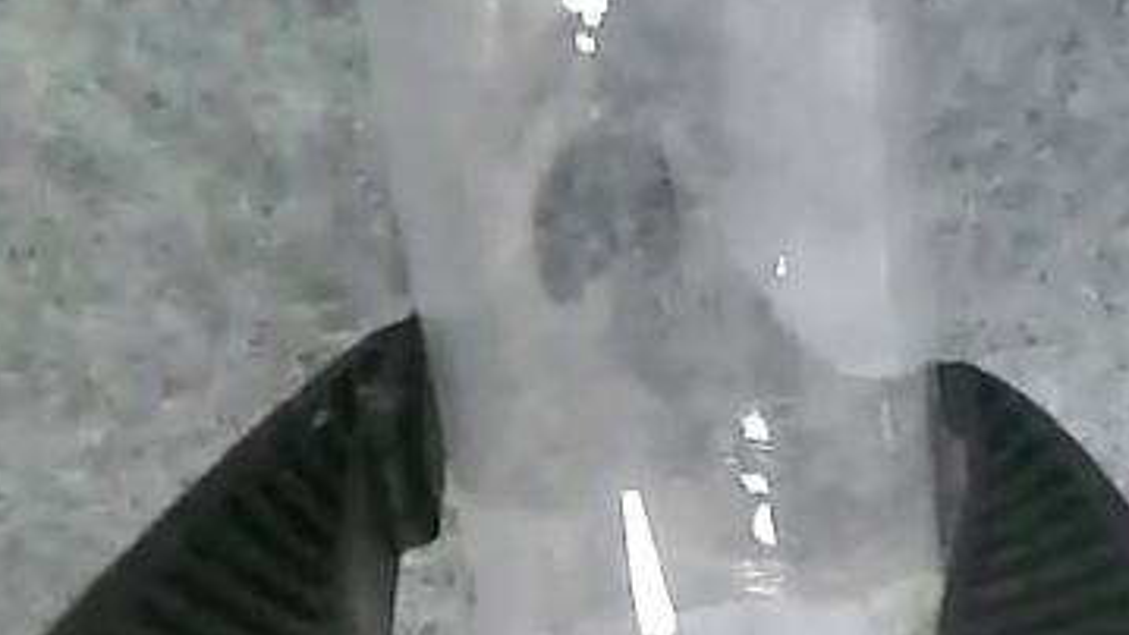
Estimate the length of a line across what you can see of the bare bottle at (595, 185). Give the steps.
Actual size ~ 4.9 cm
Endpoints: (393, 207), (925, 151)
Size in the image = sqrt((925 - 393)**2 + (207 - 151)**2) = 535 px
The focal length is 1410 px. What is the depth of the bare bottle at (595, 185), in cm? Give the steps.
Distance = focal length * actual size / size in the image = 1410 * 4.9 / 535 = 12.9 cm
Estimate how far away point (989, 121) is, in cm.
13.6
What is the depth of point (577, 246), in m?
0.121
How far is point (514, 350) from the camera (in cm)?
12.4
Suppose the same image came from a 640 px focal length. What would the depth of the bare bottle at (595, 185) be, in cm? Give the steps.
Distance = focal length * actual size / size in the image = 640 * 4.9 / 535 = 5.9 cm
